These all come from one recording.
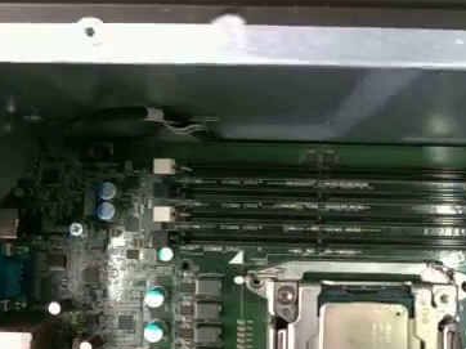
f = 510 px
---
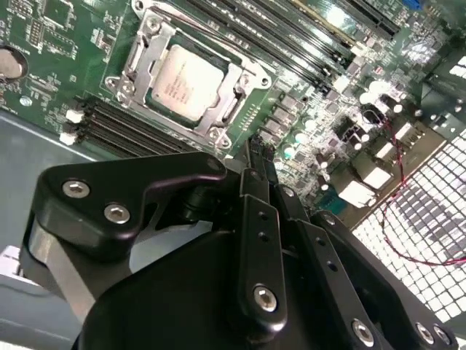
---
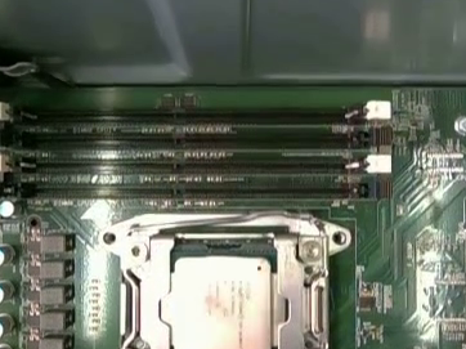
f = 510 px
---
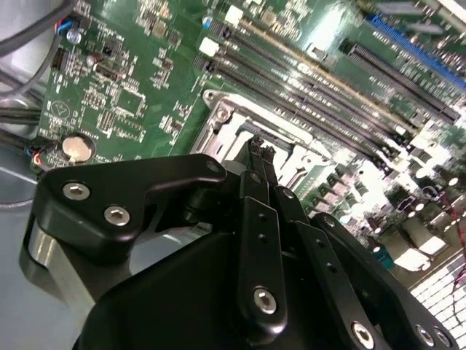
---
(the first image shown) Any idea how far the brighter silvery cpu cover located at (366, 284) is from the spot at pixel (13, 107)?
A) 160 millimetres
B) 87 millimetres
A
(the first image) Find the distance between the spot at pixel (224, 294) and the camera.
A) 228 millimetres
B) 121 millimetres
A
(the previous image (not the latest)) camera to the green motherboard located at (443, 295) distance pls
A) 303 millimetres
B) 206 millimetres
B
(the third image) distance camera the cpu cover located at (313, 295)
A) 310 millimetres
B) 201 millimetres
B
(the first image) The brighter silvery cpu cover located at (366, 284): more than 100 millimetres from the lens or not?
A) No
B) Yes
B
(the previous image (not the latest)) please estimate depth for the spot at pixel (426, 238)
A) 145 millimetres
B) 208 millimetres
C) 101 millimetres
B
